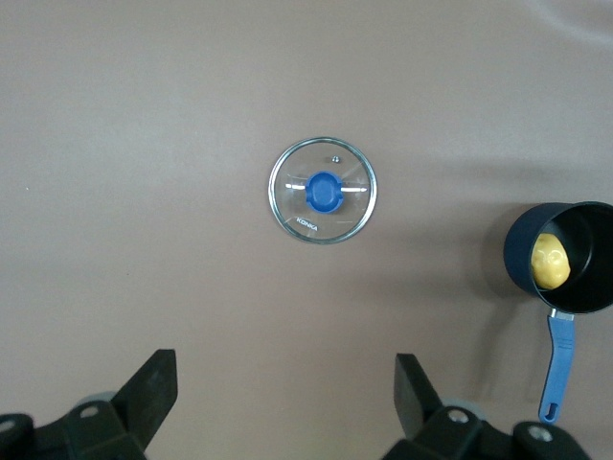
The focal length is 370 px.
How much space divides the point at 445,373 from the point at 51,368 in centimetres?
68.3

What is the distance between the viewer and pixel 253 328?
2.069 ft

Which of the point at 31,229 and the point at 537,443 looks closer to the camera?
the point at 537,443

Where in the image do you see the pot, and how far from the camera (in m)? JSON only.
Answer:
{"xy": [575, 225], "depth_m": 0.602}

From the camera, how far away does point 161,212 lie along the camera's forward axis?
60.2 cm

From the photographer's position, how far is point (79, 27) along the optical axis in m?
0.562

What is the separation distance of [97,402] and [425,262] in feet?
1.888

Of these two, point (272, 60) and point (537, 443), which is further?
point (272, 60)

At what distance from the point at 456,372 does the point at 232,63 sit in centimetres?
63.8

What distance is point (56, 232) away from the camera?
0.602 meters

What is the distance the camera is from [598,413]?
2.174ft

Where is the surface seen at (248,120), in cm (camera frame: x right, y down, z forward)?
(-9.7, -18.0, 58.7)

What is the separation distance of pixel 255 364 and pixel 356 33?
1.861 ft

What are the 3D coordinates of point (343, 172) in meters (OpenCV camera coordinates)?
(0.055, -0.099, 0.602)

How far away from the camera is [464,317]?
63.7 centimetres

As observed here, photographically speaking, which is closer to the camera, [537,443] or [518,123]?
[537,443]

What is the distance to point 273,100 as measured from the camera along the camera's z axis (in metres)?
0.584

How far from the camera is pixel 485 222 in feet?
2.025
